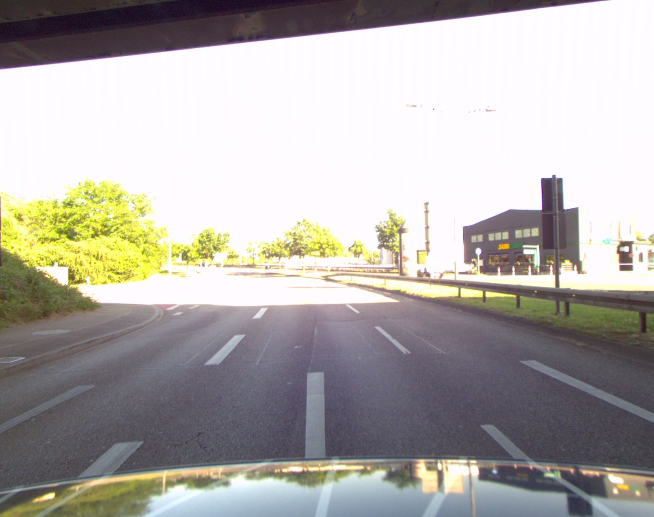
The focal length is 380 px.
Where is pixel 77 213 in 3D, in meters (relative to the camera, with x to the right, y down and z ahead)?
(-33.93, -5.98, 52.55)

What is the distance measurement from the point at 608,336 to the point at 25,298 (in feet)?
53.0

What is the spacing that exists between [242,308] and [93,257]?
115ft

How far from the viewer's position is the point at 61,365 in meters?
7.42

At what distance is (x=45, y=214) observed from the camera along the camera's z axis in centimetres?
5462

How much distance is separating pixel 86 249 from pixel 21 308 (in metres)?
36.1

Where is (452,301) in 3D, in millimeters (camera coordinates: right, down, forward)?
(4734, 1615, 14068)

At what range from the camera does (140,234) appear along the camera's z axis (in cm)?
5202

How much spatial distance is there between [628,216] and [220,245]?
5231 cm

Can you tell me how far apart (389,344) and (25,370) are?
21.7 ft

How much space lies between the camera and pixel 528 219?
46.4 meters

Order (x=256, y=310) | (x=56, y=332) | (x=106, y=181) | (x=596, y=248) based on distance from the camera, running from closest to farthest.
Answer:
(x=56, y=332)
(x=256, y=310)
(x=596, y=248)
(x=106, y=181)

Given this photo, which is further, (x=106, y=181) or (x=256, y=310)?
(x=106, y=181)

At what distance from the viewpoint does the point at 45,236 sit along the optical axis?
171 feet

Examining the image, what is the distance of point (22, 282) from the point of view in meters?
13.0

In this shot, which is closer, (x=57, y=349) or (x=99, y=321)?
(x=57, y=349)

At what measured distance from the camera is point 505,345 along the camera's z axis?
7370mm

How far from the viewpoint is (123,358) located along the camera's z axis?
7.88m

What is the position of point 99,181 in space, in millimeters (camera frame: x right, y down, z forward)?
(-31791, -10812, 54308)

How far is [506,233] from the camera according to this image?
49846 millimetres

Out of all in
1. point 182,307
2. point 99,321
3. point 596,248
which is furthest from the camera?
point 596,248

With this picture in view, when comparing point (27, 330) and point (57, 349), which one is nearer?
point (57, 349)

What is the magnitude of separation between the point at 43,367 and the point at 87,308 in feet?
28.6
